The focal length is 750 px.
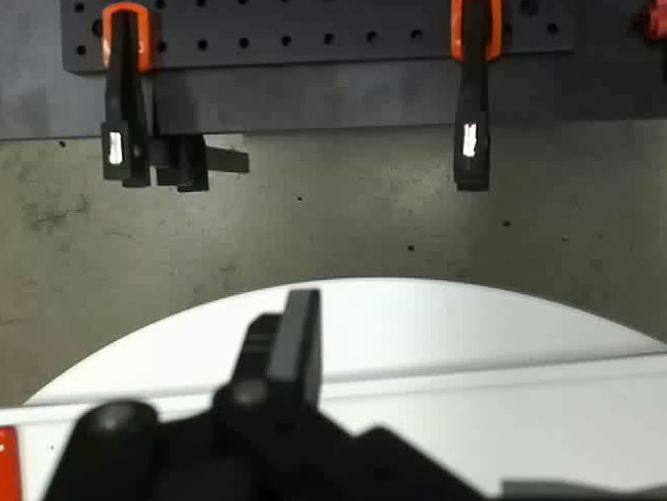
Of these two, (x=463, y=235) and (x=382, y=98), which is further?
(x=463, y=235)

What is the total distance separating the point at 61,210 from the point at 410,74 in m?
1.278

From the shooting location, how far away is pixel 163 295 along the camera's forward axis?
156.1 centimetres

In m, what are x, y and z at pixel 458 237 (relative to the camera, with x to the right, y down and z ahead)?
(0.244, -0.026, 1.440)

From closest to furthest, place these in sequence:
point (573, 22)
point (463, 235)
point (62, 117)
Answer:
point (573, 22) < point (62, 117) < point (463, 235)

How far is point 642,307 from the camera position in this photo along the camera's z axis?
4.565 ft

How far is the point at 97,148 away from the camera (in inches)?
61.24

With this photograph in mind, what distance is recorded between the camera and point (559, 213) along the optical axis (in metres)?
1.402

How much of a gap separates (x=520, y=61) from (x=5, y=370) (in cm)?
149.2

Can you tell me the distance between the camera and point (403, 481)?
0.092m

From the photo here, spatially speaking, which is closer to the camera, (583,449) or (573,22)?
(573,22)

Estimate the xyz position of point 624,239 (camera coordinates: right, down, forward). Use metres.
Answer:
(0.551, -0.021, 1.385)

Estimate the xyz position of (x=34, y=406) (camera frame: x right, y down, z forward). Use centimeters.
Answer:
(-23.8, 12.5, 62.2)

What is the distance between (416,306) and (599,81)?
8.43 inches

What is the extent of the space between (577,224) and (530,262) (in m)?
0.114

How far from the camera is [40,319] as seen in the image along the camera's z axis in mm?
1613

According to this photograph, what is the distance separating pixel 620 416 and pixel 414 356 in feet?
0.504

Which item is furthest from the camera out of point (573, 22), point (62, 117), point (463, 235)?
point (463, 235)

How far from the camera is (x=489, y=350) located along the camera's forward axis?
0.547m

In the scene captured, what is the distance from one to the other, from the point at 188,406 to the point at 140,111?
0.760 feet

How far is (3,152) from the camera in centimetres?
159.2

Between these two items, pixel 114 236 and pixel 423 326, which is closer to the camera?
pixel 423 326

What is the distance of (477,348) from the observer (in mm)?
549
